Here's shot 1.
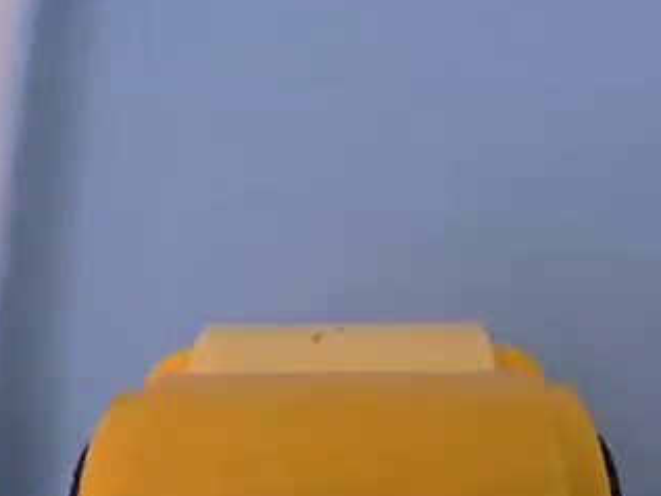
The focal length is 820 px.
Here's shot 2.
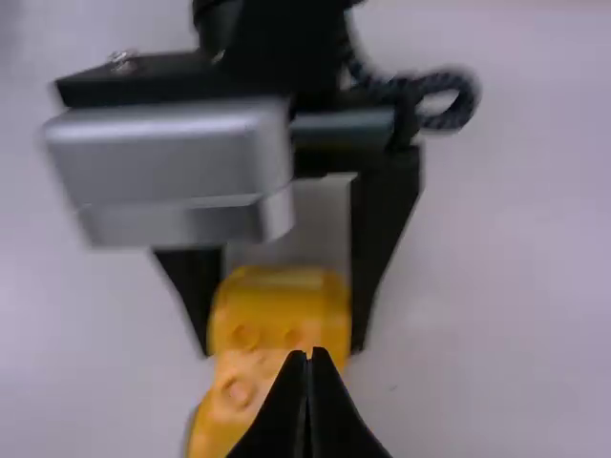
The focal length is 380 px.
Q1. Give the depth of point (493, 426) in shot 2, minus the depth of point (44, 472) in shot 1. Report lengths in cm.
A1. 4.0 cm.

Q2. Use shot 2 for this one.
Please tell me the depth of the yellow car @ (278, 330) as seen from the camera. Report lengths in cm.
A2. 13.3 cm.

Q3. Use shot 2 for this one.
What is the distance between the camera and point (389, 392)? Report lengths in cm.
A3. 16.4 cm.

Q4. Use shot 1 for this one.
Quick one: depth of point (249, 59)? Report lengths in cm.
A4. 14.0 cm.

